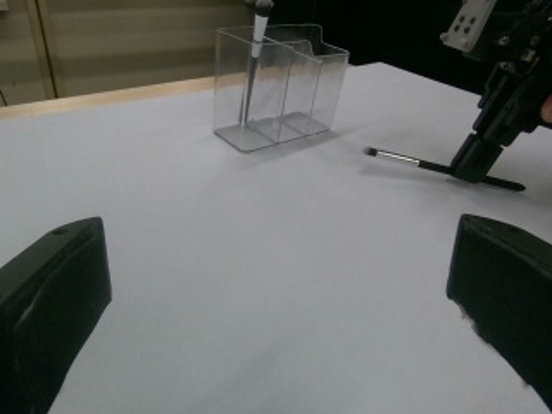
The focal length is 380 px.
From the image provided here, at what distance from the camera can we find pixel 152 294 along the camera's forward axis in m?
0.208

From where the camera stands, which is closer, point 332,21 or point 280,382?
point 280,382

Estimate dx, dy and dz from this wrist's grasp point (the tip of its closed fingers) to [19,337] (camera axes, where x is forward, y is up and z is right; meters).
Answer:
(-0.059, -0.013, -0.039)

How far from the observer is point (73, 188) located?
277 millimetres

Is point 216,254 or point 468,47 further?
point 468,47

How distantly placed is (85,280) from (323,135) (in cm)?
36.5

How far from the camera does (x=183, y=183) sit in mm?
303

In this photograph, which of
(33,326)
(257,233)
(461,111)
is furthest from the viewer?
(461,111)

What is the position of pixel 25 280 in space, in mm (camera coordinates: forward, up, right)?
(59, -12, -42)

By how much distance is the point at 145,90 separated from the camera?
516 millimetres

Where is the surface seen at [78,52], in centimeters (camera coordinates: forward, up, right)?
(130.8, 56.8, -72.6)

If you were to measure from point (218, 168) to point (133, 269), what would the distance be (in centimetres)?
13.6

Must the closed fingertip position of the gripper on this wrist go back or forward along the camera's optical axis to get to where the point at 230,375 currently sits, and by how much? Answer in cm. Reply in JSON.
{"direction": "forward", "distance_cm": 6.3}

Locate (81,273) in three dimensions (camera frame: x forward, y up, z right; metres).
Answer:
(0.074, -0.014, -0.040)

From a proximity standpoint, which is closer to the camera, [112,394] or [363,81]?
[112,394]

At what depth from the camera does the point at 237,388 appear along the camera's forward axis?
17.2cm

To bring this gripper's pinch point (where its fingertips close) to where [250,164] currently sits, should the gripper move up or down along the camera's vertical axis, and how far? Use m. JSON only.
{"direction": "up", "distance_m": 0.046}

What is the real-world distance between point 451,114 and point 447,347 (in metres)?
0.399

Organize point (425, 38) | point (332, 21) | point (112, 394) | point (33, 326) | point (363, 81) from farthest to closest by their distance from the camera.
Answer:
point (332, 21) > point (425, 38) > point (363, 81) > point (112, 394) > point (33, 326)

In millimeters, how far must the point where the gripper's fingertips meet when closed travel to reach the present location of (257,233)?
152

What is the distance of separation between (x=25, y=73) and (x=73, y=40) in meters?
0.204

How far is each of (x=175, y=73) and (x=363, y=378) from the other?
5.472ft

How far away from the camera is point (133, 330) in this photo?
0.616 ft

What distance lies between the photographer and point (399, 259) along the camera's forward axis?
0.873 ft

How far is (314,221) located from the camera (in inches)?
11.33

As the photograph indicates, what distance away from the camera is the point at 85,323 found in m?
0.075

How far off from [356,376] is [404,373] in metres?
0.026
